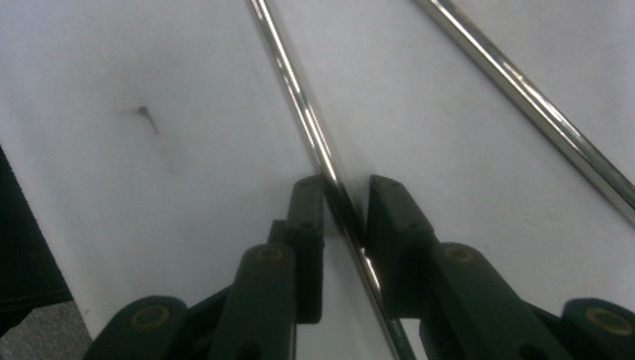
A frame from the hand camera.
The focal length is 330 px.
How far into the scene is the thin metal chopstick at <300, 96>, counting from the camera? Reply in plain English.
Looking through the camera, the thin metal chopstick at <300, 96> is about 4.0 inches away.
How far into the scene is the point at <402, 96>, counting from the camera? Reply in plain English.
Looking through the camera, the point at <402, 96> is about 4.1 inches away.
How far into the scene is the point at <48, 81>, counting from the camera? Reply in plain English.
Looking through the camera, the point at <48, 81> is about 3.8 inches away.
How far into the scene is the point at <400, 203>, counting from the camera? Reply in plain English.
Looking through the camera, the point at <400, 203> is about 3.1 inches away.
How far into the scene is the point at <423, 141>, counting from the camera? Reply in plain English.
Looking through the camera, the point at <423, 141> is about 4.3 inches away.
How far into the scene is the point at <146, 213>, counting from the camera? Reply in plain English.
Looking through the camera, the point at <146, 213> is about 4.2 inches away.
